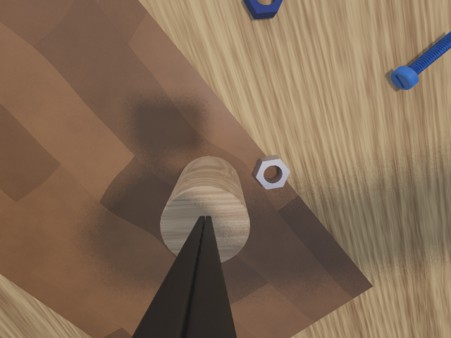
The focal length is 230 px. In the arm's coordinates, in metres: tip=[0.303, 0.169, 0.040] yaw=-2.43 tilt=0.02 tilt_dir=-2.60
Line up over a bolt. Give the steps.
Bolt: pixel (410, 73)
Spot straight below the gripper: (205, 215)
Error right in the image ≈ 0.153 m
Error up in the image ≈ 0.085 m
Image right, in the arm's axes = (cos(yaw), sin(yaw)) = (cos(-2.43), sin(-2.43)) = (-0.757, -0.653)
Image up, in the arm's axes = (-sin(yaw), cos(yaw)) = (0.653, -0.757)
Move = error right · image right + error up · image up = 0.153 · (-0.757, -0.653) + 0.085 · (0.653, -0.757) = (-0.060, -0.164) m
Goal = tip + move = (0.303, 0.169) + (-0.060, -0.164) = (0.243, 0.005) m
Length of the move = √((-0.060)² + (-0.164)²) = 0.175 m
Lined up to begin with (within 0.02 m)? 0.175 ≥ 0.02, so no
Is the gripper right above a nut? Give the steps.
Nut: pixel (277, 178)
Spot straight below the gripper: (205, 215)
Error right in the image ≈ 0.060 m
Error up in the image ≈ -0.001 m
Image right, in the arm's axes = (cos(yaw), sin(yaw)) = (cos(-2.43), sin(-2.43)) = (-0.757, -0.653)
Image up, in the arm's axes = (-sin(yaw), cos(yaw)) = (0.653, -0.757)
Move = error right · image right + error up · image up = 0.060 · (-0.757, -0.653) + (-0.001) · (0.653, -0.757) = (-0.046, -0.038) m
Goal = tip + move = (0.303, 0.169) + (-0.046, -0.038) = (0.257, 0.131) m
Length of the move = √((-0.046)² + (-0.038)²) = 0.060 m
Lined up (within 0.02 m)? 0.060 ≥ 0.02, so no
